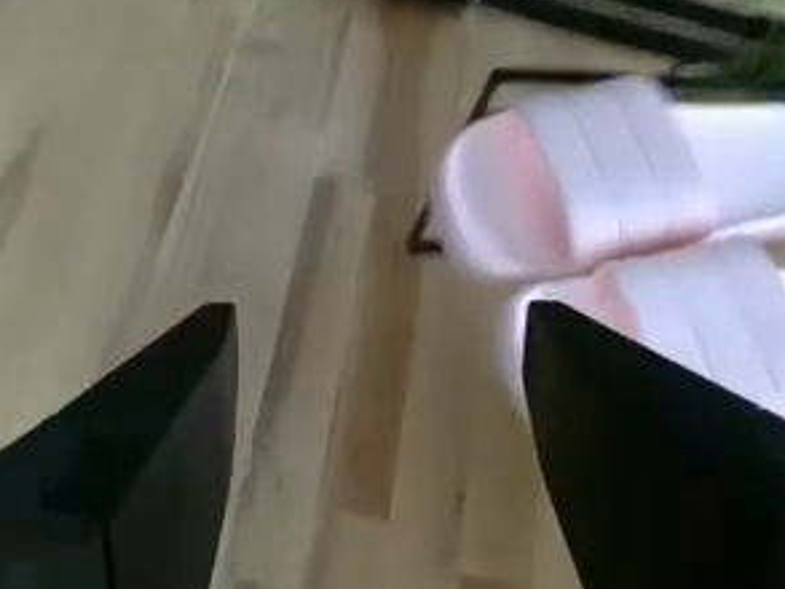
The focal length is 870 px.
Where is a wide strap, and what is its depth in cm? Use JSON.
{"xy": [606, 135], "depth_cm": 42.4}
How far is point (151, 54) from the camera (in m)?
0.669
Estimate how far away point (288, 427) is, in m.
0.519
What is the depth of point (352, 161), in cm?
64.3
